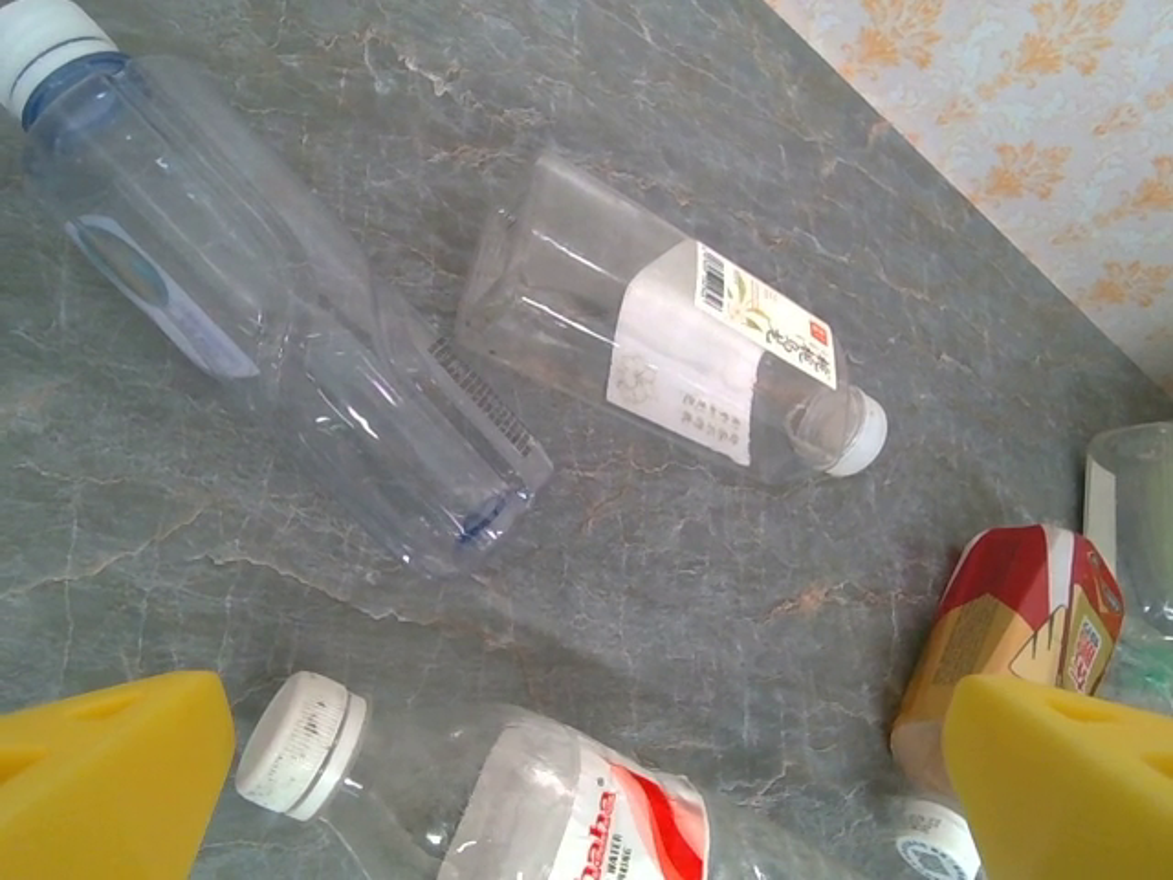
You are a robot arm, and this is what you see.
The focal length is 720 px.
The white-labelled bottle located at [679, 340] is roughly 7.5 cm across.
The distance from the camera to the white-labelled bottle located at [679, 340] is 26.5 cm.
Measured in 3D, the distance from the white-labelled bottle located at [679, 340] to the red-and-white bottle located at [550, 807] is 16.0 cm.
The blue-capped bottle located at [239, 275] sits 18.1 cm from the camera.
